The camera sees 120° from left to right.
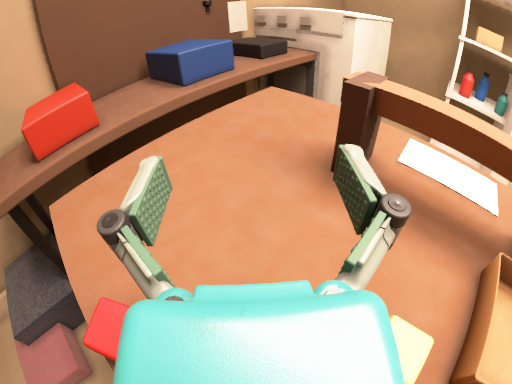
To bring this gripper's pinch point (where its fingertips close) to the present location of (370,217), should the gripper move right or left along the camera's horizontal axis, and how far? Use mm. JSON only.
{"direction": "right", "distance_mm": 54}

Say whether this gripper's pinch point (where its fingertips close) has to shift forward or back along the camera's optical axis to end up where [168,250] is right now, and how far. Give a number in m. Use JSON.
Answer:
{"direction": "forward", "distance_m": 0.171}

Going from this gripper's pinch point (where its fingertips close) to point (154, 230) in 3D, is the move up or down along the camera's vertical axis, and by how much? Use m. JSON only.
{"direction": "down", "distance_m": 0.034}

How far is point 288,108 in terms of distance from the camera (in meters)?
0.601

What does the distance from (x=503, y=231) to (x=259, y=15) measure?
165.0 centimetres

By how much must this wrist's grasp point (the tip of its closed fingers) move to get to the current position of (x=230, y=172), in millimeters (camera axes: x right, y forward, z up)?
(-41, 284, 19)

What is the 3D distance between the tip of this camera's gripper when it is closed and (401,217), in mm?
82

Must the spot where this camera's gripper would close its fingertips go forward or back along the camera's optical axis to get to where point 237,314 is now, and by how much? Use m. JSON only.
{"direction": "back", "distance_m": 0.084}

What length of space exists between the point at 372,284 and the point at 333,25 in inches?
52.18

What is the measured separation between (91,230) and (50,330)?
0.944 m

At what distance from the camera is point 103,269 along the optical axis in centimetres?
28.2

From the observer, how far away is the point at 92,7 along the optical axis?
0.662m

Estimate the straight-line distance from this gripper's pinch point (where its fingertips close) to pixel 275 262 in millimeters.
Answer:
185

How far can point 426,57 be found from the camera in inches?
67.71

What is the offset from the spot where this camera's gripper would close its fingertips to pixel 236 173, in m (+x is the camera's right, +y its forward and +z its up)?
(-0.030, 0.281, 0.017)

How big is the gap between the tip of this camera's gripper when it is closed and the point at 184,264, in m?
0.207

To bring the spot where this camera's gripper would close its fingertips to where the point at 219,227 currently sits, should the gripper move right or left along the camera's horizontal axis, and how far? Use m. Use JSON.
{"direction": "left", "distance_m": 0.047}

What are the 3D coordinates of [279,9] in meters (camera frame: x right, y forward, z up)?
(0.144, 1.210, 1.119)

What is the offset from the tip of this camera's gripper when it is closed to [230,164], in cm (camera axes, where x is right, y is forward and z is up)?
(-4.3, 30.0, 3.5)

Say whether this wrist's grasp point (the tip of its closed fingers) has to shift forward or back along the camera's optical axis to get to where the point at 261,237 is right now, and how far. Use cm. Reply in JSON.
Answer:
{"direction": "forward", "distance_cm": 18.2}
